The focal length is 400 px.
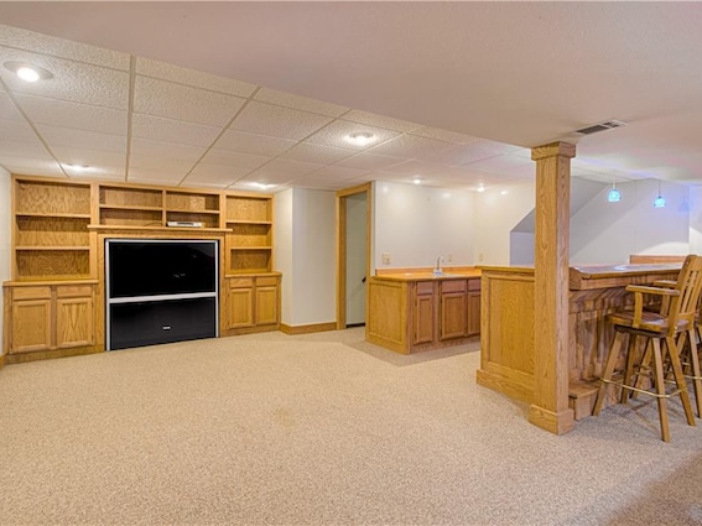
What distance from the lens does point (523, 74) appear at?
180cm

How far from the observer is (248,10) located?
1.33 m

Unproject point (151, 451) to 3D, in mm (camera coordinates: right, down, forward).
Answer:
(-1234, 1165, 2487)

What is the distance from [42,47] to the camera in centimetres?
184

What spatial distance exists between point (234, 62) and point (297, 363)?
132 inches

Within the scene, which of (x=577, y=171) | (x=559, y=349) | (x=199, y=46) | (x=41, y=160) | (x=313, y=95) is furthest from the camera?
(x=577, y=171)

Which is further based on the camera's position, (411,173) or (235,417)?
(411,173)

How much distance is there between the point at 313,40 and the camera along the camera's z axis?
1517 millimetres

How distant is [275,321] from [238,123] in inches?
153

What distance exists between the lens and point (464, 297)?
5185 millimetres

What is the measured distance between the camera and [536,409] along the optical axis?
9.45 feet

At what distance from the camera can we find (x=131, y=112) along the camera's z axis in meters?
2.64

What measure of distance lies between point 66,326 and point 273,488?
3.98 meters

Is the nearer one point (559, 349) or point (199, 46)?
point (199, 46)

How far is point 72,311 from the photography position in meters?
4.77

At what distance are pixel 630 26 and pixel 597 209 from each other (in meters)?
5.40

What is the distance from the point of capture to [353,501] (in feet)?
6.53

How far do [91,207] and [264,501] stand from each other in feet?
15.5

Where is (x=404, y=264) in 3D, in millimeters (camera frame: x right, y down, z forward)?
(757, 16, 5694)

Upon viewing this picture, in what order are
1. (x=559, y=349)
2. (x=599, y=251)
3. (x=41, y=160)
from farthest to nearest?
(x=599, y=251) > (x=41, y=160) > (x=559, y=349)

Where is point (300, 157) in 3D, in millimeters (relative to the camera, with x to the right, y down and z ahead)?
(-498, -1034, 3940)

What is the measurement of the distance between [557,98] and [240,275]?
190 inches
